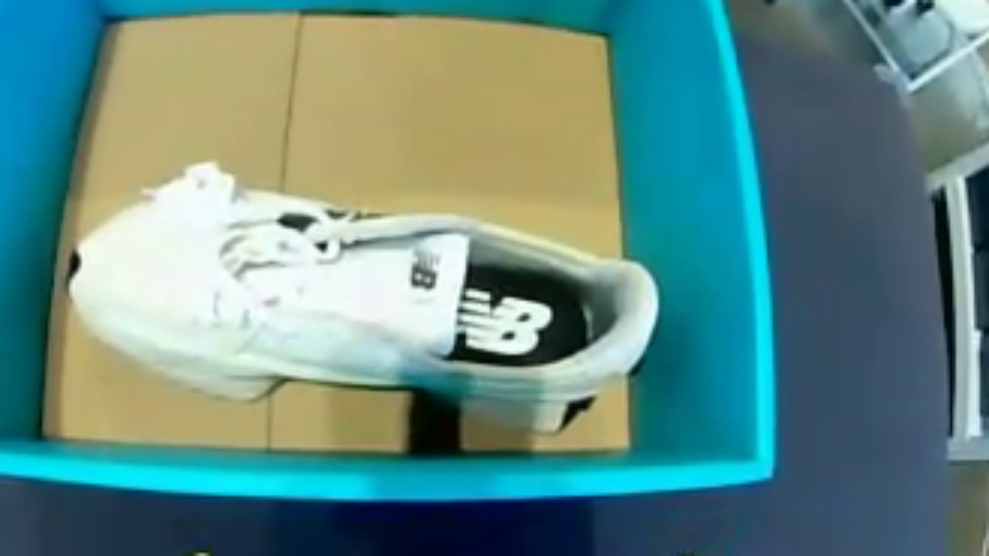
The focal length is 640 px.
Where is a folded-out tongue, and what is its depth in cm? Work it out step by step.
Pixel: (401, 284)
Edge pixels: (314, 276), (457, 296)
Size in pixels = √((457 − 314)² + (296 − 276)²) = 144 px
Physical size ≈ 6.2 cm
Depth = focal length × physical size ÷ size in pixels = 640 × 6.2 ÷ 144 = 27.6 cm
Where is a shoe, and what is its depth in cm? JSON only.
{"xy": [229, 290], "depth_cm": 26.4}
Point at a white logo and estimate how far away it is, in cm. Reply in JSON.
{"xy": [509, 323], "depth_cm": 32.0}
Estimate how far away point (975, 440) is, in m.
1.144
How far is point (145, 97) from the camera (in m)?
0.355
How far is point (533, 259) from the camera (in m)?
0.295
